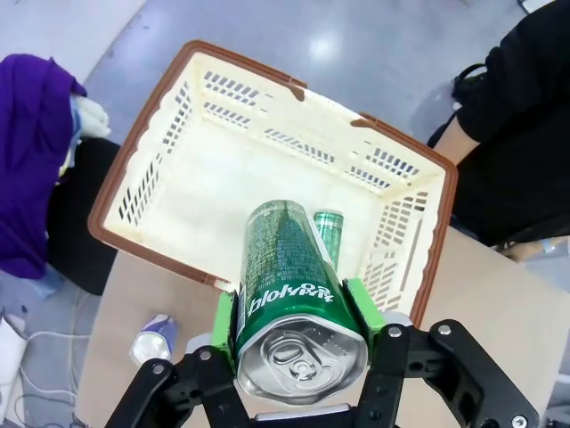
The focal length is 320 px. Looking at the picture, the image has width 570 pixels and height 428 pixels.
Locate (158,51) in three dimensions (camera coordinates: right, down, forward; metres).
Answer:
(-0.677, -0.891, 1.470)

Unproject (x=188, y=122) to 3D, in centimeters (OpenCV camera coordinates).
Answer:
(-15.4, -15.3, 48.3)

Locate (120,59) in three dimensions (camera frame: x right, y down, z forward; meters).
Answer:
(-0.881, -0.854, 1.429)

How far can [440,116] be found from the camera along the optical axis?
1.695 metres

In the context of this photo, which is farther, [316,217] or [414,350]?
[316,217]

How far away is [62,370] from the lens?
1111 millimetres

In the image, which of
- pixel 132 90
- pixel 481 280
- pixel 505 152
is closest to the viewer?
pixel 505 152

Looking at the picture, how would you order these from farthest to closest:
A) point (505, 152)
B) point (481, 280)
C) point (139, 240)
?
1. point (481, 280)
2. point (505, 152)
3. point (139, 240)

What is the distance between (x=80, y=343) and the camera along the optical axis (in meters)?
1.152

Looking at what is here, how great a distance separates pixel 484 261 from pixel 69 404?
1.704 meters

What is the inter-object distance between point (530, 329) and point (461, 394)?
0.832m

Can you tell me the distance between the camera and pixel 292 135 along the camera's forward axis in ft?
1.576

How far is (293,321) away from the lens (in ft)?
0.374

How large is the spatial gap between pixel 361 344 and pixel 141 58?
70.60 inches

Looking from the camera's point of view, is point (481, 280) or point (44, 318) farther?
point (44, 318)

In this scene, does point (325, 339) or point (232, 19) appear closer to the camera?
point (325, 339)

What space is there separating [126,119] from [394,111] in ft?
4.582

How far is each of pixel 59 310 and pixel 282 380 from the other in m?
1.486

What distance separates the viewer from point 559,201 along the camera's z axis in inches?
18.82

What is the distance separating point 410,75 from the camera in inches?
66.69

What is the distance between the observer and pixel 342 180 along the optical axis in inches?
22.41

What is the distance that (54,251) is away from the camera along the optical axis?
0.838 meters

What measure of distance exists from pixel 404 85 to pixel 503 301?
1.438 metres
